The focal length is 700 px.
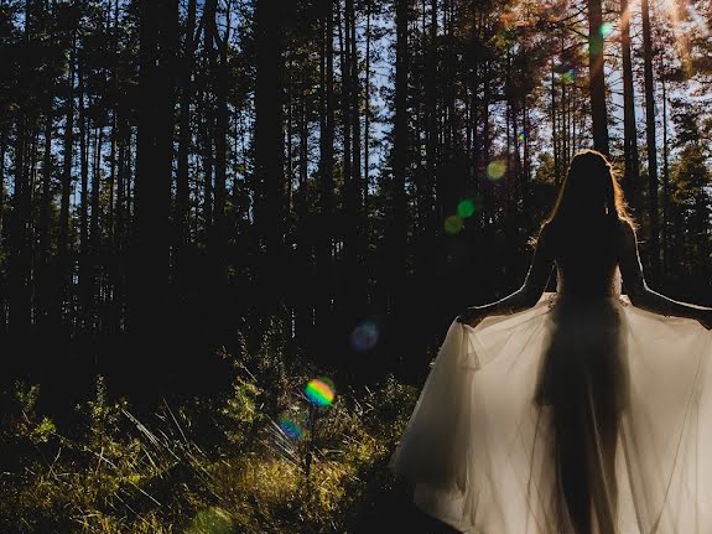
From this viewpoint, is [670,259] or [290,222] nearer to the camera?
[290,222]

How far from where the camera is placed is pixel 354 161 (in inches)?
1041

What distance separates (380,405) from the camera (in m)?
9.16

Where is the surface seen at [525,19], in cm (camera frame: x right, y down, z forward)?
(388, -565, 1560)

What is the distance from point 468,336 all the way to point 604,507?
1.43 meters

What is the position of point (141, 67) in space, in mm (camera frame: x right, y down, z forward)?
(-3293, -3090, 11141)

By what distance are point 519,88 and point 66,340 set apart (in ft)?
61.4

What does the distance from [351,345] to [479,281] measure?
425 cm

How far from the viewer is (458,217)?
22.7m

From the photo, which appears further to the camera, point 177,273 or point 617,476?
point 177,273

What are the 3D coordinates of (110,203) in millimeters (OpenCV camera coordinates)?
(-12943, -3353, 38352)

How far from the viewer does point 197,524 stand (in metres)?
4.88

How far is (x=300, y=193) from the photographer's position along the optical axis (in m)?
30.5

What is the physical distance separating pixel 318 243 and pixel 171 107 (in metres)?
8.79

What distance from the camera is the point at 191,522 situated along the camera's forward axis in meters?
4.96

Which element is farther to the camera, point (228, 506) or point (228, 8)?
point (228, 8)

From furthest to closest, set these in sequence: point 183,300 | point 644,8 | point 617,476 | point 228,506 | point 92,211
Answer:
point 92,211
point 644,8
point 183,300
point 228,506
point 617,476

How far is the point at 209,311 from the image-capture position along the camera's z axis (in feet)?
43.7

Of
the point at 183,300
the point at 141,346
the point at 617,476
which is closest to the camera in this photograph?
the point at 617,476

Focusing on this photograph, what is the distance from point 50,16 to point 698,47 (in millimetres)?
21897

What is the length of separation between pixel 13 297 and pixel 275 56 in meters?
18.8

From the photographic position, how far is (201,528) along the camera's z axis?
189 inches

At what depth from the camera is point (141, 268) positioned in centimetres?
1097
